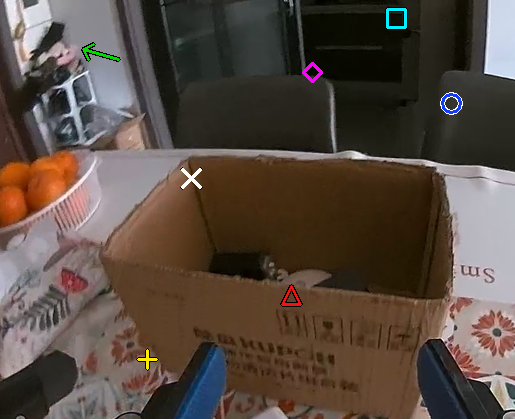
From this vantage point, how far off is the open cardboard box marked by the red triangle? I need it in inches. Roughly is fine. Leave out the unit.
8

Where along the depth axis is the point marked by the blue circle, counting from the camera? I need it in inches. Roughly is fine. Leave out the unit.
27

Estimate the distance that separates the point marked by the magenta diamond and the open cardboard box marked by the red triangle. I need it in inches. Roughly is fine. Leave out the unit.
136

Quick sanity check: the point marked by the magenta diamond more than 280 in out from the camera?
No.

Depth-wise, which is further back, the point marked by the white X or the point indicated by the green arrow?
point indicated by the green arrow

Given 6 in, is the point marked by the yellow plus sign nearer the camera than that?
No.

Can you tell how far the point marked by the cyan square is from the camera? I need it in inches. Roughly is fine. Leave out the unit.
106

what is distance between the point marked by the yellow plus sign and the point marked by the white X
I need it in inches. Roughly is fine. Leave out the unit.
7

